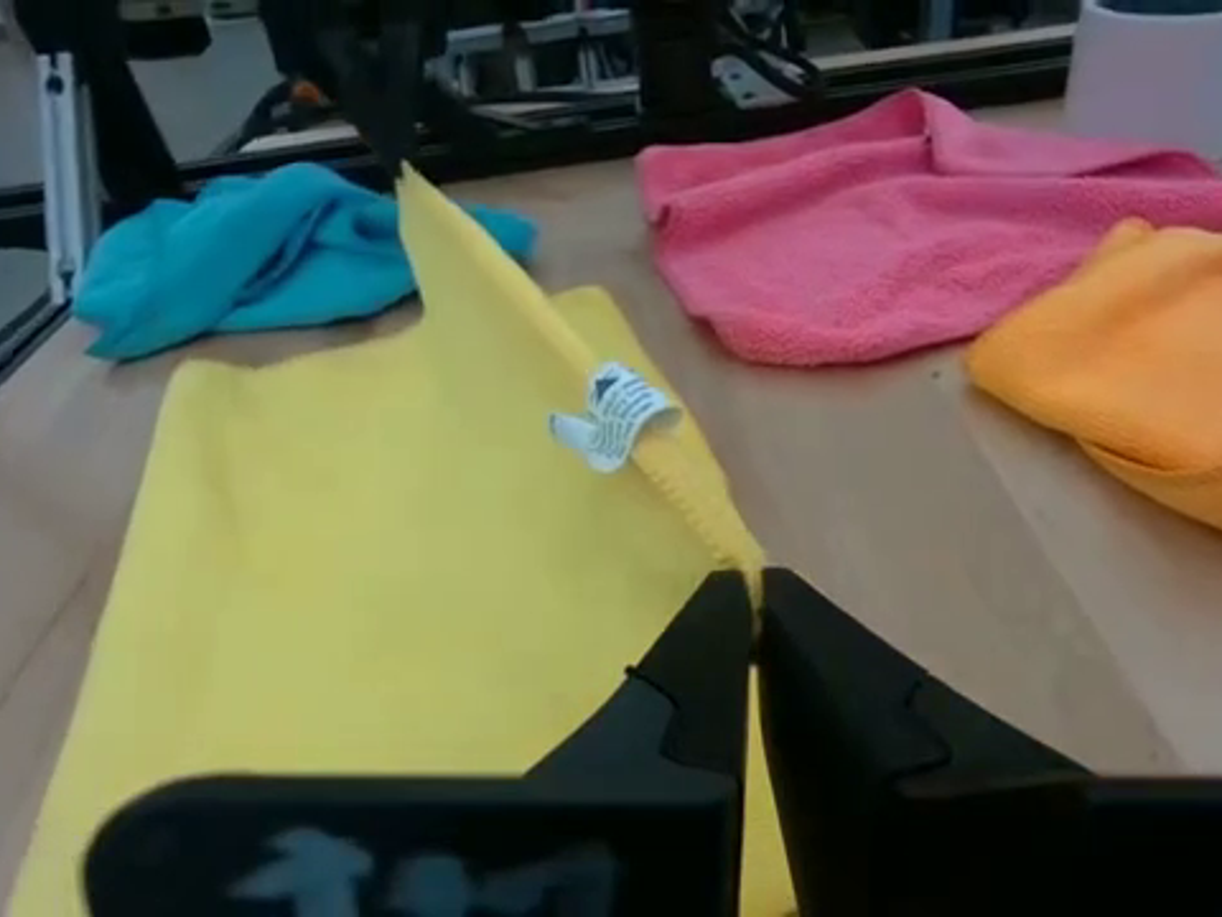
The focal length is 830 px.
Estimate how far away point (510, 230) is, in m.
0.412
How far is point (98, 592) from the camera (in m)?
0.268
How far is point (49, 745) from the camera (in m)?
0.221
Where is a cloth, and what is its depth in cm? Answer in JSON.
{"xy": [271, 255], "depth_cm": 40.9}
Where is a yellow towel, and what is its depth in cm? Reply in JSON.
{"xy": [395, 594], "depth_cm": 24.1}
